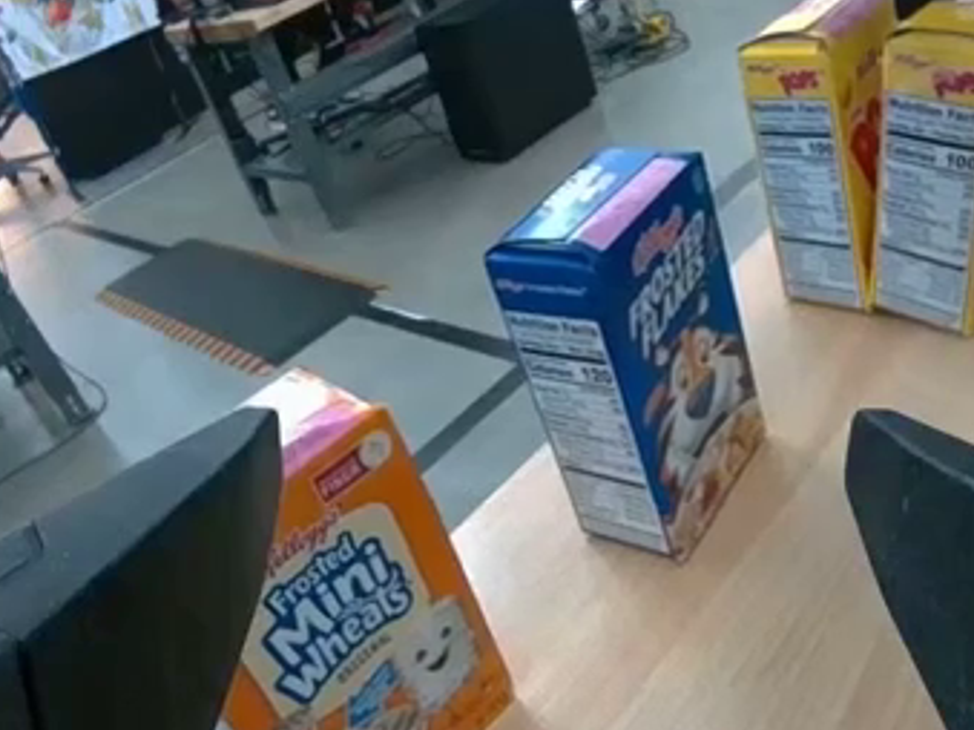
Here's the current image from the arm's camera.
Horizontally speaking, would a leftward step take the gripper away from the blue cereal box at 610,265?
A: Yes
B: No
A
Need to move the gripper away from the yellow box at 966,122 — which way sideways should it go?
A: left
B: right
A
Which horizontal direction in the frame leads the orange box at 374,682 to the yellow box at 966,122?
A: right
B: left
A
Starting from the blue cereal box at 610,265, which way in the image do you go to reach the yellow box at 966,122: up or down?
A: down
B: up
B
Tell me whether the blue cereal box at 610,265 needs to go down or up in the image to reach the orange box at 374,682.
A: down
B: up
A
